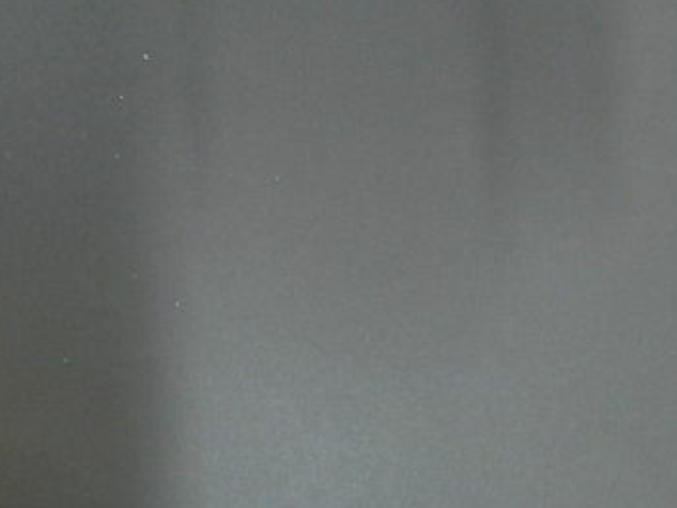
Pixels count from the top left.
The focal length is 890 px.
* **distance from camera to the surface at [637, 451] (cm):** 31.9
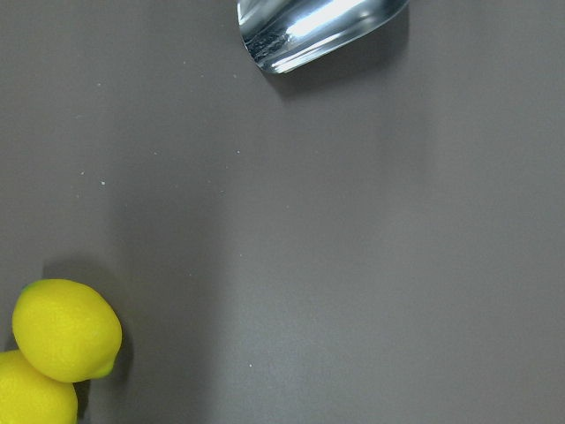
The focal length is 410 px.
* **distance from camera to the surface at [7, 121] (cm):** 35.1
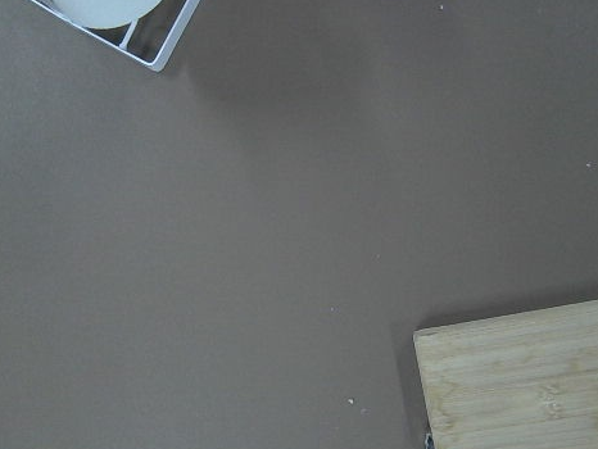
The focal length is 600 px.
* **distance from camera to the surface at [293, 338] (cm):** 38.3
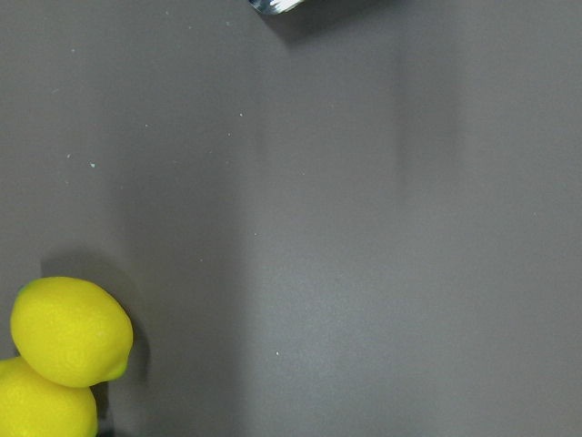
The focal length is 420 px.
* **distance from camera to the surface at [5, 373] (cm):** 29.0
